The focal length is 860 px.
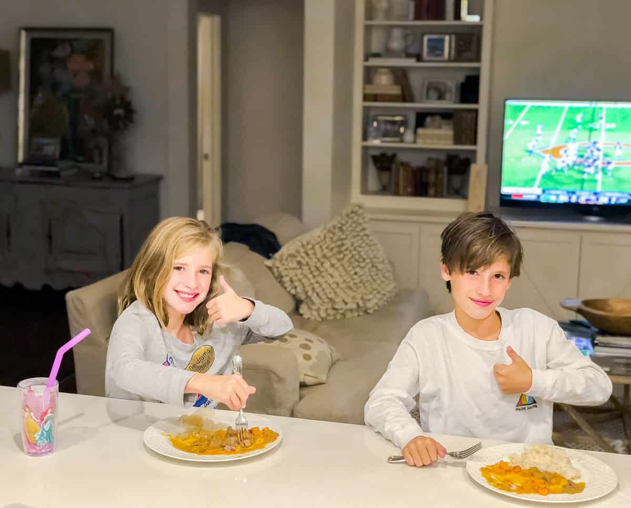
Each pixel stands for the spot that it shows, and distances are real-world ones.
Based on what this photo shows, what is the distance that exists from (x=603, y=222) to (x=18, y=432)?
4.01 metres

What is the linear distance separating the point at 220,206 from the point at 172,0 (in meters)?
1.56

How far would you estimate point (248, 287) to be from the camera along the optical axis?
323 centimetres

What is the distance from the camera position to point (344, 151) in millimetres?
5223

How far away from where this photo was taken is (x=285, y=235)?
4.23 meters

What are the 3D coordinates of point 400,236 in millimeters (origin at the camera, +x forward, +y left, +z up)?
(5129, -510, 102)

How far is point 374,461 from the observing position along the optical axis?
1.53 metres

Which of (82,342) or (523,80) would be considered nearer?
(82,342)

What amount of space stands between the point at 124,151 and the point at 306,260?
9.66ft

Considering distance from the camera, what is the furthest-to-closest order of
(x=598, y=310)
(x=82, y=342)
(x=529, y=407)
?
1. (x=598, y=310)
2. (x=82, y=342)
3. (x=529, y=407)

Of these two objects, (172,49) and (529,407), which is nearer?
(529,407)

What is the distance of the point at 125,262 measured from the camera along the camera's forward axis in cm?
570

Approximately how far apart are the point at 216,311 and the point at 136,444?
1.07 ft

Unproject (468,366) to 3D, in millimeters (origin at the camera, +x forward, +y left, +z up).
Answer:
(1796, -321, -236)

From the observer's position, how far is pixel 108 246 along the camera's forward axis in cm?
566

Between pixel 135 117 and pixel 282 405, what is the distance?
13.2 feet

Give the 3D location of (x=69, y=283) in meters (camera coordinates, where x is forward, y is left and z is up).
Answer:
(5.81, 1.67, -0.20)

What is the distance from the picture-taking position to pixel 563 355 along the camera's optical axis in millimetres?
1779

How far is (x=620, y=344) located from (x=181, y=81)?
12.3 ft

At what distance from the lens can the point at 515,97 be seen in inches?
214

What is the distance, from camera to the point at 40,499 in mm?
1357

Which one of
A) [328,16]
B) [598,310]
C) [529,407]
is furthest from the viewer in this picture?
[328,16]
